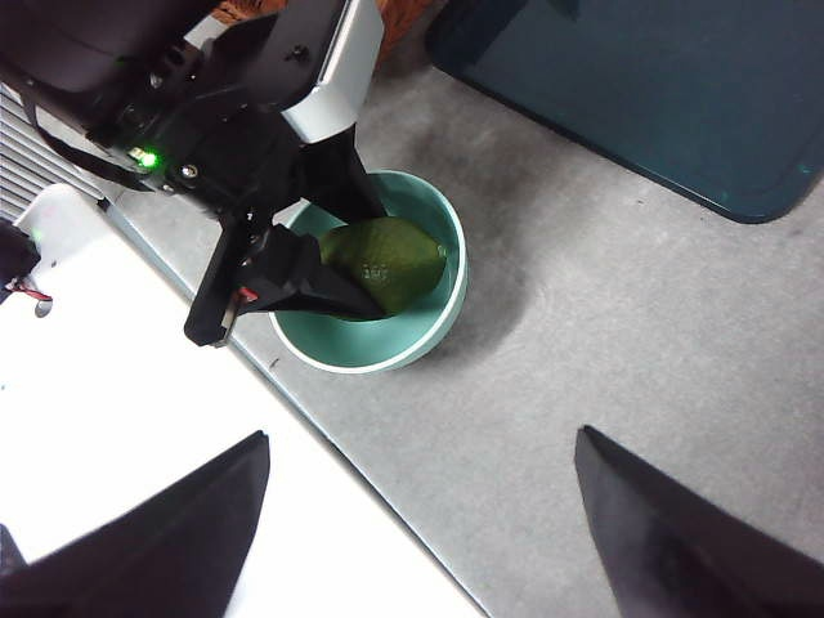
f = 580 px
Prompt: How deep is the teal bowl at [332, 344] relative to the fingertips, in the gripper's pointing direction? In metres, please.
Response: The forward distance from the fingertips along the gripper's axis to the teal bowl at [332, 344] is 0.205 m.

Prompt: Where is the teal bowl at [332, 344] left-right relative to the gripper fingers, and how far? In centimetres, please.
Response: Measured left/right from the fingertips, the teal bowl at [332, 344] sits 5.3 cm left.

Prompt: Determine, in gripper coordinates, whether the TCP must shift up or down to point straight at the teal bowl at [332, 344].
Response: In the gripper frame, pointing straight at the teal bowl at [332, 344] requires the gripper to move down.

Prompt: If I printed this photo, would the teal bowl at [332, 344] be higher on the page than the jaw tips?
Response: Yes.

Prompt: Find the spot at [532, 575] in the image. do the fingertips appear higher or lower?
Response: In the image, the fingertips appear higher than the spot at [532, 575].

